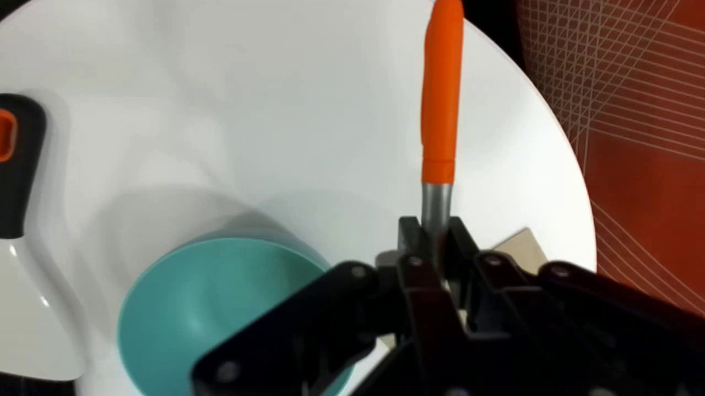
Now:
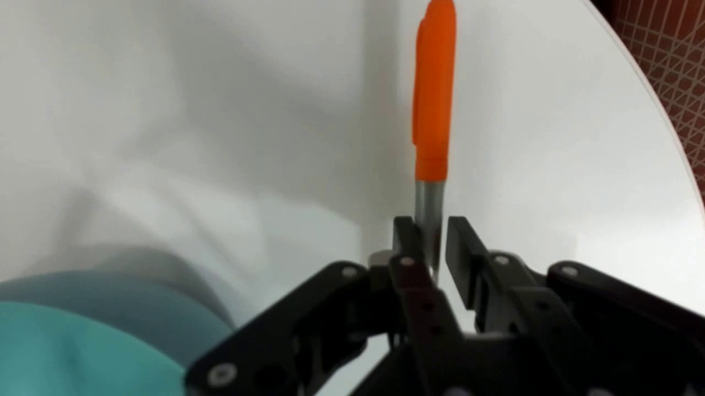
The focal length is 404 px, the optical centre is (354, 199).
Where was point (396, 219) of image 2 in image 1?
on the gripper
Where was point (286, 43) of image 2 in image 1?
[301, 74]
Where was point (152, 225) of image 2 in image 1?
[244, 197]
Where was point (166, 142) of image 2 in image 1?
[244, 146]
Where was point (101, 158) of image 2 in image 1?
[207, 164]
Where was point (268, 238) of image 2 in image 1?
[313, 188]
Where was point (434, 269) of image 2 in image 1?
moved
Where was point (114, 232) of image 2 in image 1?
[222, 207]
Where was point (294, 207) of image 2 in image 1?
[325, 166]
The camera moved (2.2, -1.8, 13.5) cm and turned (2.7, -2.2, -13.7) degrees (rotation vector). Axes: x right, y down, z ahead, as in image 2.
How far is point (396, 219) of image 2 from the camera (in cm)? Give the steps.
Match in image 1: it moves with the camera, so can't triangulate
Depth ≈ 16.5 cm
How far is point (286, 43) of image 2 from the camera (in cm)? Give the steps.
Match in image 1: (301, 74)
Lens distortion: small
Corrected for the turn = (301, 74) rotated by (-2.7, 2.2, 13.7) degrees = (345, 88)
Shift in x = 345 - 286 = 59 px
Pixels from centre = 345 - 354 = -9 px
Depth = (focal length · move right - pixels from centre · move ahead) / shift = (404 · 2.2 - (-9) · 13.5) / 59 = (888.8 - (-121.5)) / 59 = 1010.3 / 59 = 17.1 cm
